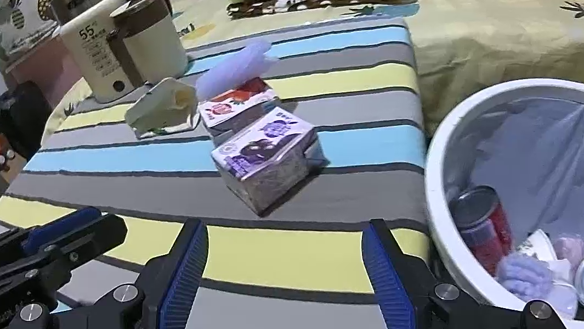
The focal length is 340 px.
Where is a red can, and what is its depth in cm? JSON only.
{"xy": [477, 211], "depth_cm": 24.2}
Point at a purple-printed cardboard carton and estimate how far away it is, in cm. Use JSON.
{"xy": [276, 151], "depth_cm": 24.1}
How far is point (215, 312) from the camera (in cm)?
19.3
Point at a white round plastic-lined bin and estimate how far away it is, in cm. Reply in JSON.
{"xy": [568, 156], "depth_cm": 24.2}
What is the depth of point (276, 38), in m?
0.497
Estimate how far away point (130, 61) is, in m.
0.438
